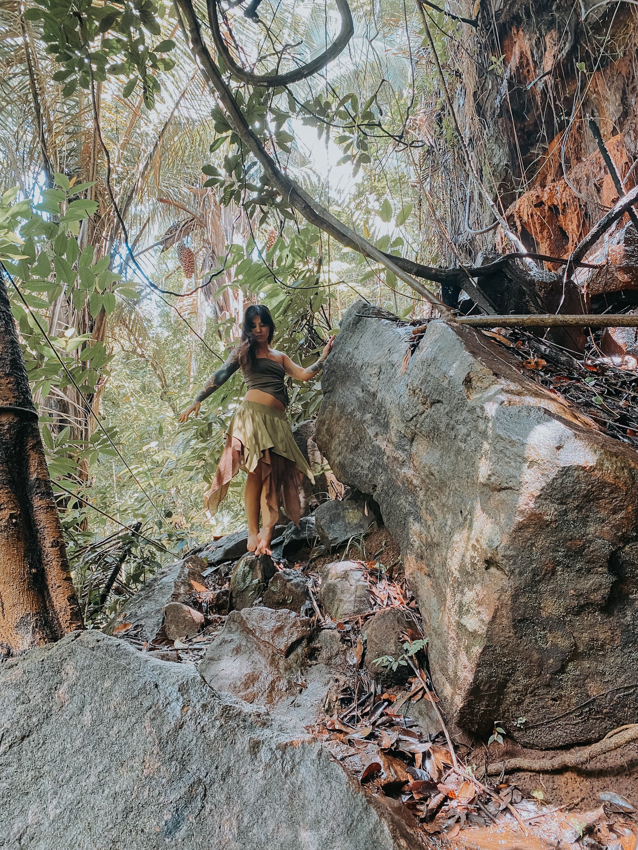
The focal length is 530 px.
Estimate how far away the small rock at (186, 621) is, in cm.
327.0
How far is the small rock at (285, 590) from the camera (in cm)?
332.6
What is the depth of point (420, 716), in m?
2.311
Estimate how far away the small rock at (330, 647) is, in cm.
278.1
